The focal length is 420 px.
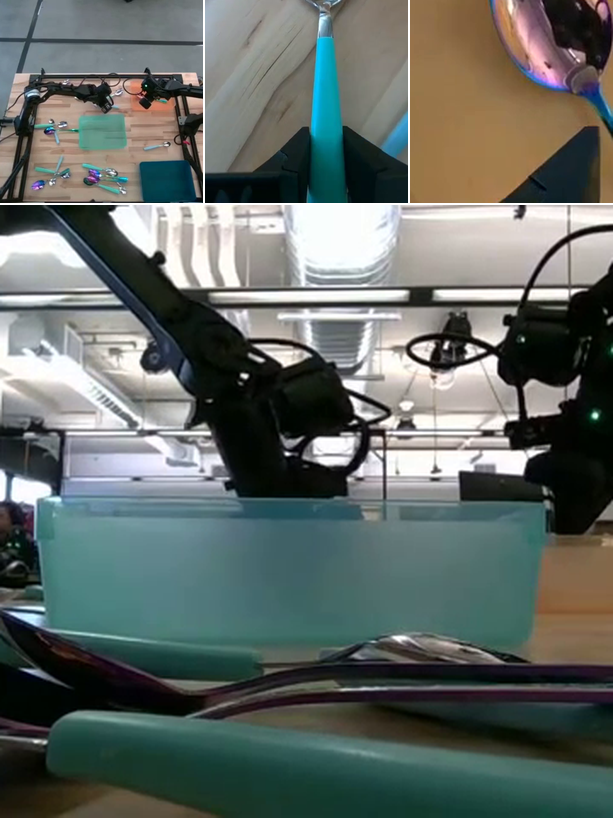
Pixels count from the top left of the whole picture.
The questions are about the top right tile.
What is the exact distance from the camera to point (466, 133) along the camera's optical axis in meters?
0.169

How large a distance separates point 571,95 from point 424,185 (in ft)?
0.215

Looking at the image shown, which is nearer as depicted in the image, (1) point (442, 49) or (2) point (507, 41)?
(2) point (507, 41)

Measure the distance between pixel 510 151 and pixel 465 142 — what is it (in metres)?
0.017

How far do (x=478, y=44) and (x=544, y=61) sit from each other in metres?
0.034

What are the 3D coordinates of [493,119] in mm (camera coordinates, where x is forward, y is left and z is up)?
(169, 6, -7)

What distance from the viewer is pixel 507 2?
0.467 feet

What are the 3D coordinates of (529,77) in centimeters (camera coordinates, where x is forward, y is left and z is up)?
(15.5, -0.7, 0.9)

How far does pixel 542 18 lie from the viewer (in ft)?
0.463

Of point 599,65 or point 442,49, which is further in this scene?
point 442,49

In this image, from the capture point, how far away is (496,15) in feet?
0.480

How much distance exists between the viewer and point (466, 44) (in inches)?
6.65

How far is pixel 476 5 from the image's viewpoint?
169mm

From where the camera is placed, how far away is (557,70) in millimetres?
146

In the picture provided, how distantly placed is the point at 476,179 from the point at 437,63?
0.047m

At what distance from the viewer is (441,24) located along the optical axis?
6.63 inches

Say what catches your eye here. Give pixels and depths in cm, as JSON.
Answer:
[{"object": "iridescent purple spoon", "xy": [553, 6], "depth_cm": 14.0}]
